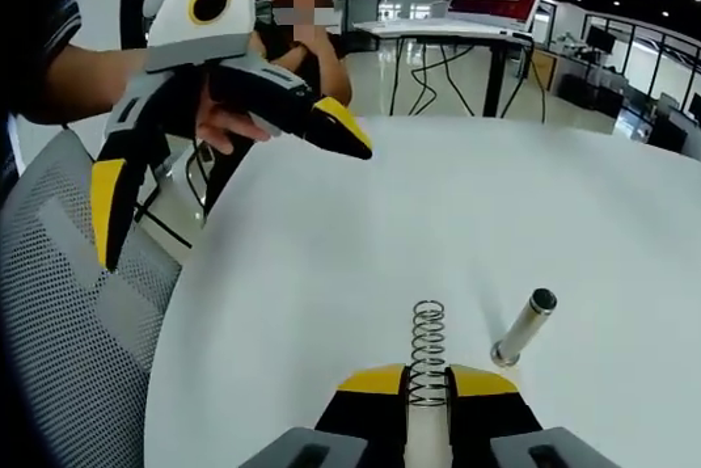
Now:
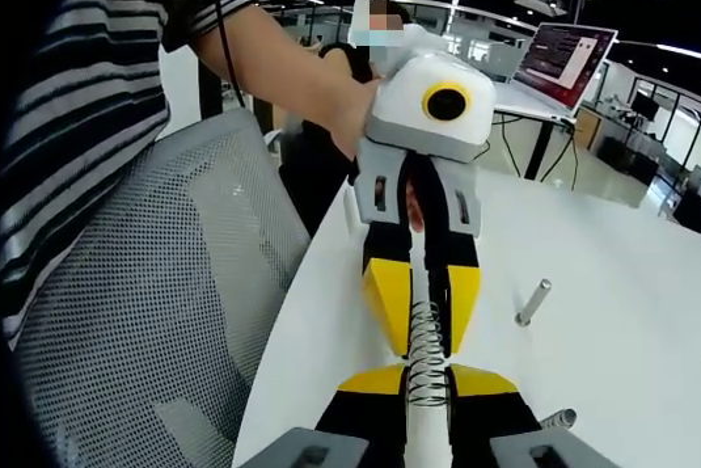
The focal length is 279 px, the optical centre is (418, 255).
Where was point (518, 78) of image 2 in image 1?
[454, 8]
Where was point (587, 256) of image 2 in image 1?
[586, 200]
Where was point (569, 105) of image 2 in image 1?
[520, 18]
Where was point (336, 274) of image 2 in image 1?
[200, 313]
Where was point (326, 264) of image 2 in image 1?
[192, 297]
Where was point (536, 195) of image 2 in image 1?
[500, 132]
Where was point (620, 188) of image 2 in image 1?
[589, 122]
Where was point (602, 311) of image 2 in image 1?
[628, 283]
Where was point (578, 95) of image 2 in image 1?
[528, 7]
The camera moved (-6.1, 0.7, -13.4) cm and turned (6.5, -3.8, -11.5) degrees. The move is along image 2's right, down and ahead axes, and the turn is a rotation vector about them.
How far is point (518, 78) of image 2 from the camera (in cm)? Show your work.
Same point in image 1: (454, 8)
Lens distortion: too large to triangulate
Depth by eye: about 70.0 cm
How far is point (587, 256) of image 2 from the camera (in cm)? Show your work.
Same point in image 1: (586, 200)
Lens distortion: too large to triangulate
Depth by eye: about 39.5 cm
